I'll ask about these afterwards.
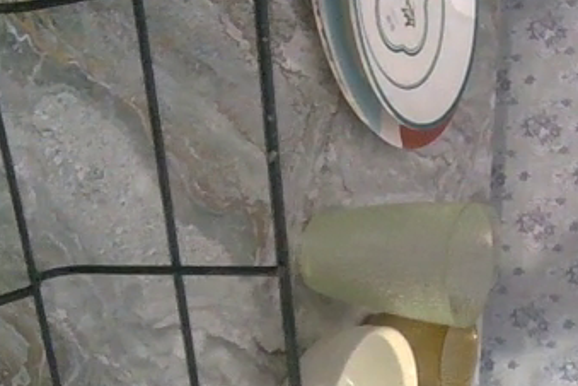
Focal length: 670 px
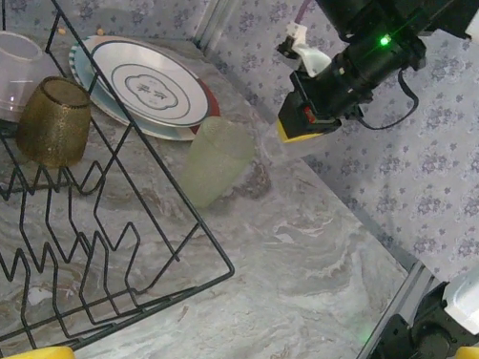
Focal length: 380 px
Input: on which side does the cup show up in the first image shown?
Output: right
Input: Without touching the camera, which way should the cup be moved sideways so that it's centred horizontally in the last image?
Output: right
